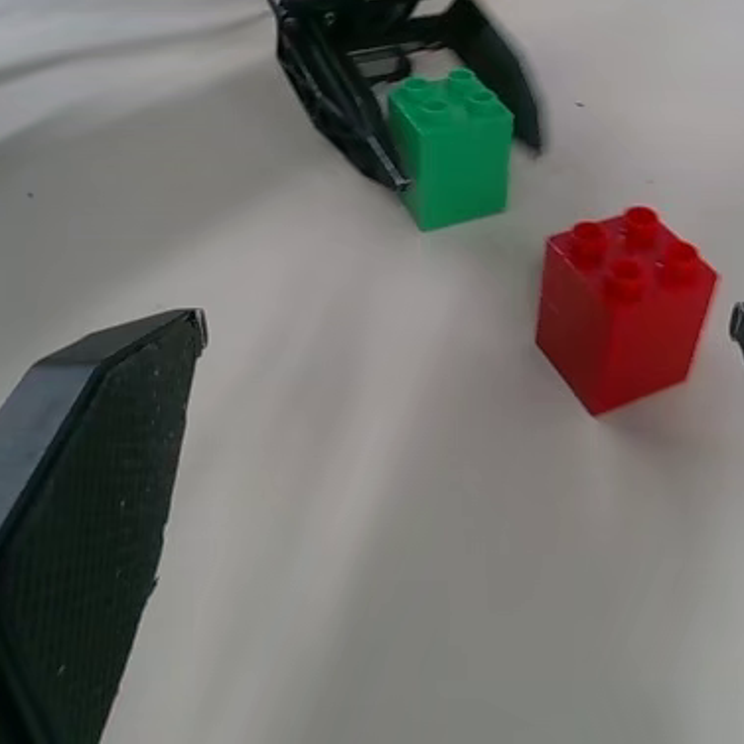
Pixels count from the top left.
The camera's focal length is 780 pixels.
For my lab report, what is the width of the red cube seen at (620, 306)?
A: 1.1 in
B: 2.1 in
B
